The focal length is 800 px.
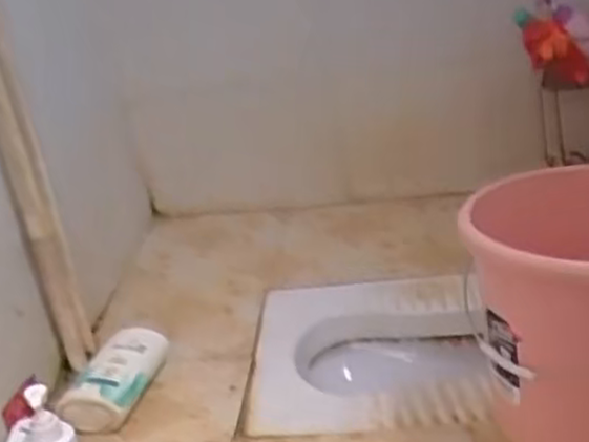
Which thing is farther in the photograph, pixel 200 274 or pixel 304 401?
pixel 200 274

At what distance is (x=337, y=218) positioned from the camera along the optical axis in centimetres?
171.8

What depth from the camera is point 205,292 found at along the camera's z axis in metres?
1.502

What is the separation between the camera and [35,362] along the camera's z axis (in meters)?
1.209

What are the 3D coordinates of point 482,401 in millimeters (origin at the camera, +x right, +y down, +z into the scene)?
(255, 246, 1073)

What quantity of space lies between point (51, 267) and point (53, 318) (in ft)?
0.267

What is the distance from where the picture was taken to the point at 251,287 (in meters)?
1.490

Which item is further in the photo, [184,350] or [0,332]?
[184,350]

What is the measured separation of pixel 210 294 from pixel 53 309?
32.1cm

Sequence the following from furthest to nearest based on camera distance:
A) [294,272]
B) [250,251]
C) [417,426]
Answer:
1. [250,251]
2. [294,272]
3. [417,426]

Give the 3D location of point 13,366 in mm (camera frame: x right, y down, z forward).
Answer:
(-391, 204, 1146)

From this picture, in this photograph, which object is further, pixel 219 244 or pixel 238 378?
pixel 219 244

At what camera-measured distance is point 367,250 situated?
1565mm

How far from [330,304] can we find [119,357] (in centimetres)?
38.8

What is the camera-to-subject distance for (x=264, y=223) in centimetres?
177.4

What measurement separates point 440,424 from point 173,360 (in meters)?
0.451

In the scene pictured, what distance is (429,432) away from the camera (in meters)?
1.040

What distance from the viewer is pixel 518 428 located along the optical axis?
0.941 metres

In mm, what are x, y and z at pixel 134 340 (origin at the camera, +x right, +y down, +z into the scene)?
(-242, 183, 1240)

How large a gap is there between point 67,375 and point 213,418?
28.8cm

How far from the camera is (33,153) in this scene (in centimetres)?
118.7

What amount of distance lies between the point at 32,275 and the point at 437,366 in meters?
0.657

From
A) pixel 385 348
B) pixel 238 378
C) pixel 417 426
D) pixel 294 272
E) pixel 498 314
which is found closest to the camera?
pixel 498 314
